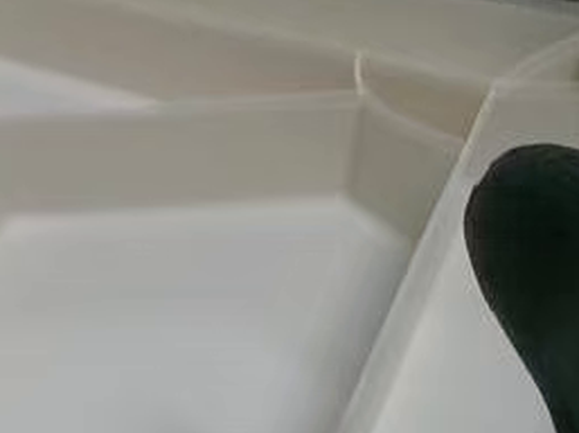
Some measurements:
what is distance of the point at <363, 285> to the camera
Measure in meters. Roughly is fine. About 0.21 m
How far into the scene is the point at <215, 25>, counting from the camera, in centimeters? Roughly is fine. About 27 cm
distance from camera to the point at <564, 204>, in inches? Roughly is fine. About 4 in
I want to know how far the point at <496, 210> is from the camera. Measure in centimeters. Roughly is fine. About 10 cm
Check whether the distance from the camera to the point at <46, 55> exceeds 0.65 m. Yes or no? No
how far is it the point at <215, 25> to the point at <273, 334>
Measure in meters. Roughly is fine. About 0.11 m
